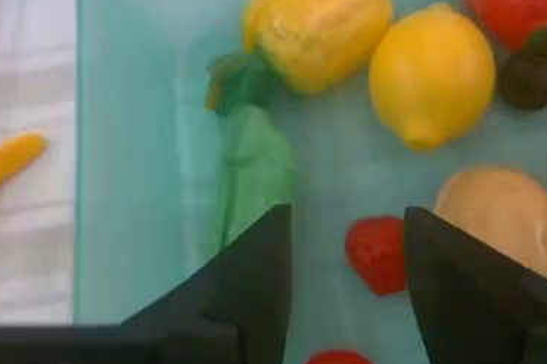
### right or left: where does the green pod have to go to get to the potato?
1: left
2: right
2

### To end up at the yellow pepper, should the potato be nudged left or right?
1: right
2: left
2

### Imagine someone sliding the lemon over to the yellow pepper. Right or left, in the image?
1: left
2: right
1

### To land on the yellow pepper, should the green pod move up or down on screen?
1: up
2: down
1

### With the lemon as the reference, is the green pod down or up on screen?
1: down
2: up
1

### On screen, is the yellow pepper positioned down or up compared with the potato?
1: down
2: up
2

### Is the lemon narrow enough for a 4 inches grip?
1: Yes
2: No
1

